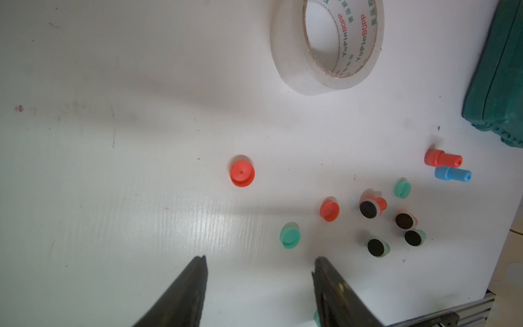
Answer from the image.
In the camera's view, which direction should the gripper travel to get farther from the blue stamp located at (452,173), left or right?

left

Which direction, left or right, do you sweep the red stamp located at (440,158) to get it closer to the gripper, as the camera sees it?

left

If a crop mistakenly cut the red stamp located at (440,158) out of the photo, which half was removed, left or right?

right

If one sentence says the blue stamp located at (452,173) is not left of centre and another says the blue stamp located at (452,173) is not right of centre, which sentence is wrong, the second or the first?

the second

